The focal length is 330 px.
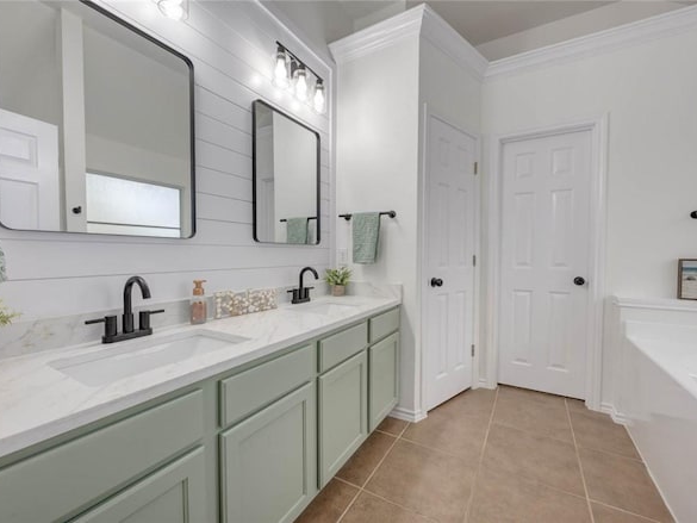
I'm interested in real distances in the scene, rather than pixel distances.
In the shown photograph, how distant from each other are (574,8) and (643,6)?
1.41 ft

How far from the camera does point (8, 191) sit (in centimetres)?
103

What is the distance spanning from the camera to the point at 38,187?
42.7 inches

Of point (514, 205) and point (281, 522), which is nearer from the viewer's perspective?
point (281, 522)

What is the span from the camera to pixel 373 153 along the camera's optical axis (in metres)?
2.42

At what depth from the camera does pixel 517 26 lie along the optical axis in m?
2.77

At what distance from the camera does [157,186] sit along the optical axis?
1418 mm

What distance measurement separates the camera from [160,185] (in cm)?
143

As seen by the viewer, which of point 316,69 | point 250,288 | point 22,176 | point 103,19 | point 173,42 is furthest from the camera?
point 316,69

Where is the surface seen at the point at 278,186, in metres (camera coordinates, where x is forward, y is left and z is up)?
(2.04, 0.43, 0.46)

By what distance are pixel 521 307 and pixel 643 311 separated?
767 mm

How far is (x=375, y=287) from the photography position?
2.40 m

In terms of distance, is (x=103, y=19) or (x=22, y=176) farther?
(x=103, y=19)

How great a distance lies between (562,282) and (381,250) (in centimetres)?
148

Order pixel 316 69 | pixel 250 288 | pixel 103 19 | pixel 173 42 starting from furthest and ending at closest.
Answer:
pixel 316 69, pixel 250 288, pixel 173 42, pixel 103 19

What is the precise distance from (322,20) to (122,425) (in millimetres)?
2701

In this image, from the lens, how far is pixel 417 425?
2259 millimetres

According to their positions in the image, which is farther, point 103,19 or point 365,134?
point 365,134

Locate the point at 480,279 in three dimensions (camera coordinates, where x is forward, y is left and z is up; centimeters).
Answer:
(284, -112, -15)

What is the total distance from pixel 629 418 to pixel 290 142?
2.79 metres

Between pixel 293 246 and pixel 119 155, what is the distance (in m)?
1.09

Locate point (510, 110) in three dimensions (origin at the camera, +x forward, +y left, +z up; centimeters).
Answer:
(276, -133, 124)

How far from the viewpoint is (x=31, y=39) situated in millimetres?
1074
